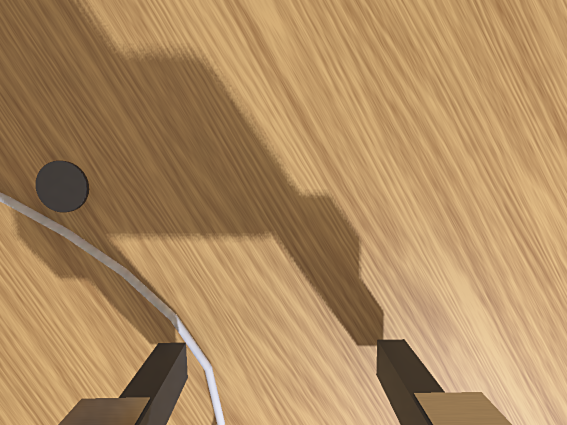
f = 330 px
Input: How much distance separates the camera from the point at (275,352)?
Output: Depth: 149mm.
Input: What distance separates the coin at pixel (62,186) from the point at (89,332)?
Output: About 67mm apart.
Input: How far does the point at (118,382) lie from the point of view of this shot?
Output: That's 151mm.
